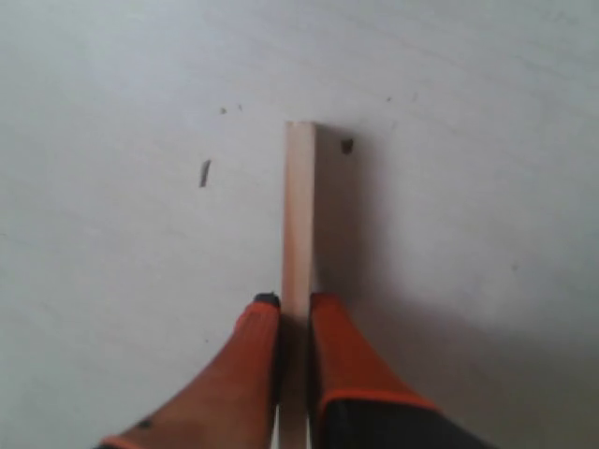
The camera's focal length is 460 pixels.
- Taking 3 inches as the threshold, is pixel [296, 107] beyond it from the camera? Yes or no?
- yes
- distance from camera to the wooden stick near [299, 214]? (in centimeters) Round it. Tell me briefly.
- From the lens, the wooden stick near [299, 214] is about 10 centimeters away.
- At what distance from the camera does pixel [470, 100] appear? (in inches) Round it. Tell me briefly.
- The camera is separated from pixel [470, 100] by 4 inches.
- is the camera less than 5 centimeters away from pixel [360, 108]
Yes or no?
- no
